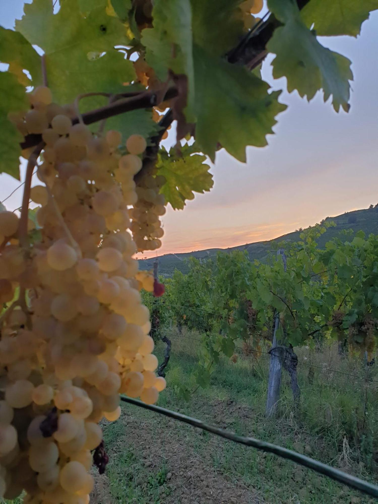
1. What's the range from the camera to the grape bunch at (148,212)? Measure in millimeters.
702
